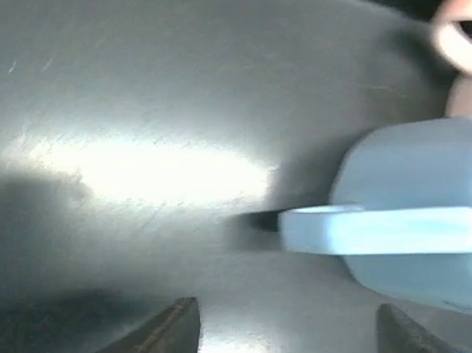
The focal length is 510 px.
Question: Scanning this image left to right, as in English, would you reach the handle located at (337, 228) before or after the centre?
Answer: after

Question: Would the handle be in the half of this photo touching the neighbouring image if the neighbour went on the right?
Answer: yes

